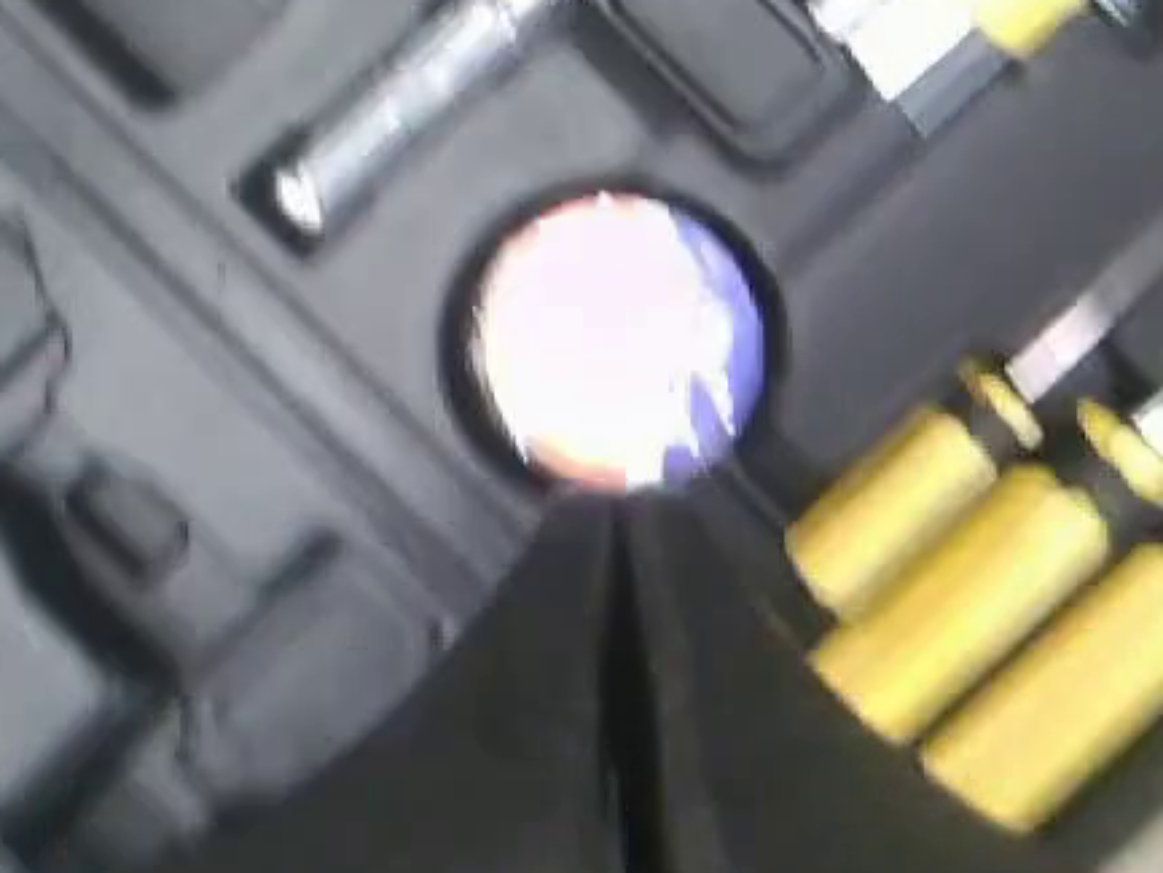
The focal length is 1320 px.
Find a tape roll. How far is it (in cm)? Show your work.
Position in the image: (616, 337)
Endpoints: (463, 342), (766, 342)
Apparent size = 766 - 463 = 303 px
Actual size: about 5.5 cm
Depth = focal length * actual size / apparent size = 1320 * 5.5 / 303 = 24.0 cm
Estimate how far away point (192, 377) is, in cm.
23.8
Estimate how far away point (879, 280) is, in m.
0.24
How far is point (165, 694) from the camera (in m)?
0.25
